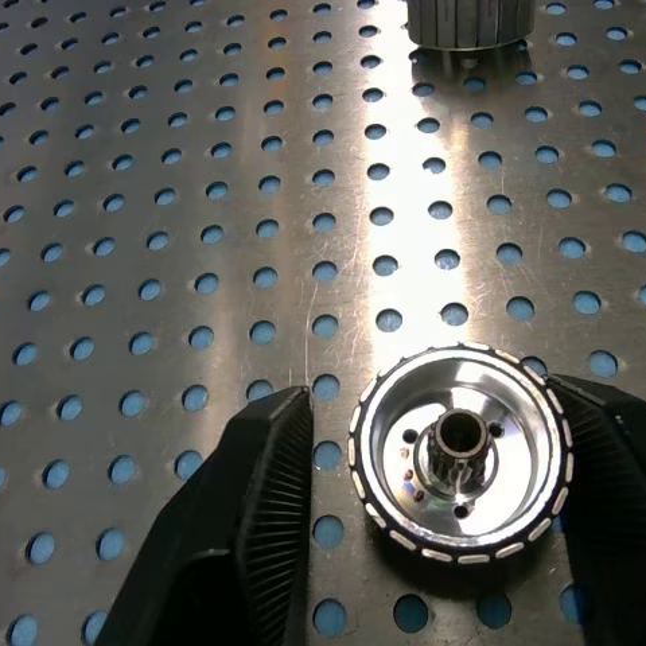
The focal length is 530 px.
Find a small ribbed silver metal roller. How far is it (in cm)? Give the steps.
Pixel: (439, 23)
Opposite edges: (408, 24), (532, 24)
Span in the image = 532 − 408 = 124 px
Physical span ≈ 3.9 cm
Distance from the camera = focal length × physical span ÷ span in the image = 530 × 3.9 ÷ 124 = 16.7 cm
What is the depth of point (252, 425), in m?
0.09
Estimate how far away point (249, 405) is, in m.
0.10
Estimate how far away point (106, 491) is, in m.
0.12
